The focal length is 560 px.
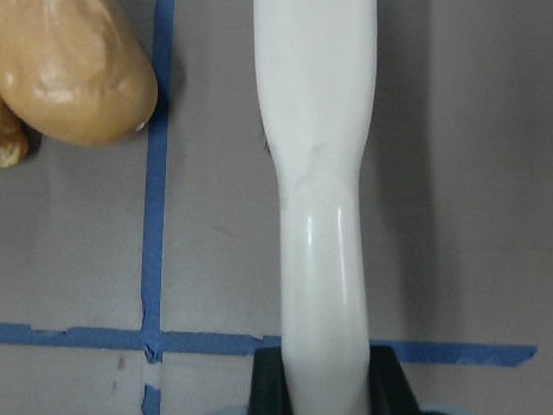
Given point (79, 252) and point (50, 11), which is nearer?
point (50, 11)

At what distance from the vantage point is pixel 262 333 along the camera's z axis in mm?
274

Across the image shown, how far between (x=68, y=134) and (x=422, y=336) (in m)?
0.18

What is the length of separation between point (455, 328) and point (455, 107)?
0.346 feet

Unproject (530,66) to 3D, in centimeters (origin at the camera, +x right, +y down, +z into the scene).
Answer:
(12.2, -6.7, 26.2)

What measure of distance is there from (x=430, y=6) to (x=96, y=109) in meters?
0.17

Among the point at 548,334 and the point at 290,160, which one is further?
the point at 548,334

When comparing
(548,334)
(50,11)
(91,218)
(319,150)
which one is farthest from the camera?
(91,218)

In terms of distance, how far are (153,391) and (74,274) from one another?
7.0 cm

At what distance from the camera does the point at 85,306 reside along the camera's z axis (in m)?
0.28

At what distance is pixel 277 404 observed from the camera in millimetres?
129

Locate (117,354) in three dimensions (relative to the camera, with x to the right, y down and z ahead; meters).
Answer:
(-0.079, 0.073, 0.280)

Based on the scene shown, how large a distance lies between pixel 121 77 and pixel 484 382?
217 mm

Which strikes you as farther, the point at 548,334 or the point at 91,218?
the point at 91,218

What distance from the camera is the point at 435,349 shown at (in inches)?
10.47

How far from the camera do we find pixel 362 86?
0.15m

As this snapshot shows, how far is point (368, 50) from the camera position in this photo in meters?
0.15

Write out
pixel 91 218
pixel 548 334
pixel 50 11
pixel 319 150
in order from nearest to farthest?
pixel 319 150 → pixel 50 11 → pixel 548 334 → pixel 91 218

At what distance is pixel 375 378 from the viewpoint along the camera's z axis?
144 millimetres

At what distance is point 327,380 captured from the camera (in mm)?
142

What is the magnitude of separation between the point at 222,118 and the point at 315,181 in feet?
0.45

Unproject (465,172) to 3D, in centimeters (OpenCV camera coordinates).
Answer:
(9.0, -1.7, 26.5)

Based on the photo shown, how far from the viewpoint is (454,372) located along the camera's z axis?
0.869 ft
